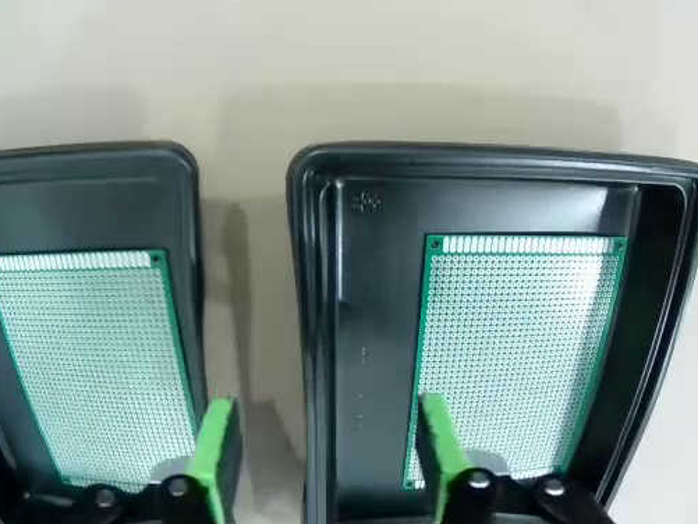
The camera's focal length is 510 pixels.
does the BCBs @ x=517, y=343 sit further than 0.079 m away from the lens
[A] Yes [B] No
[A] Yes

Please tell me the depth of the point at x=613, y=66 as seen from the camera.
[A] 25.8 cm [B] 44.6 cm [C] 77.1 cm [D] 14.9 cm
[D] 14.9 cm

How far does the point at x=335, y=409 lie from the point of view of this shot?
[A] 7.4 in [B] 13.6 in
[A] 7.4 in

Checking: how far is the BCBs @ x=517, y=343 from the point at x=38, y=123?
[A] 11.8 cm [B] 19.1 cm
[B] 19.1 cm

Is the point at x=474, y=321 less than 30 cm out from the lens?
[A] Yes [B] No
[A] Yes

